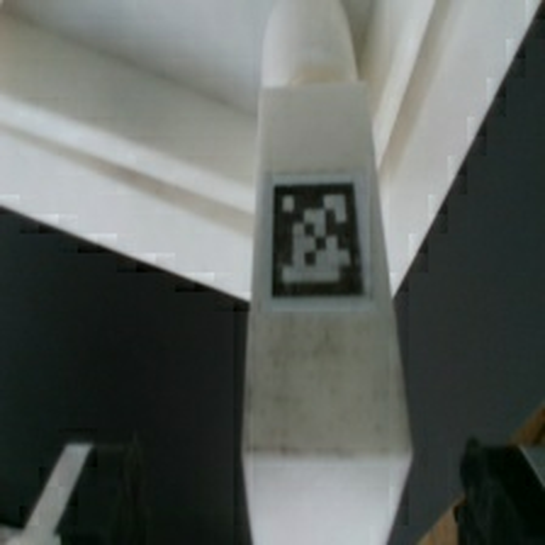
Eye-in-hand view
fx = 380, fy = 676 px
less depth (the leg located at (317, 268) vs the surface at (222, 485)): leg located at (317, 268)
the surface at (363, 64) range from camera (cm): 14.3
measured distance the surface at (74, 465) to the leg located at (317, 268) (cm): 5.5
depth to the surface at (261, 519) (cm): 8.0
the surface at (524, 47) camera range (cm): 14.7
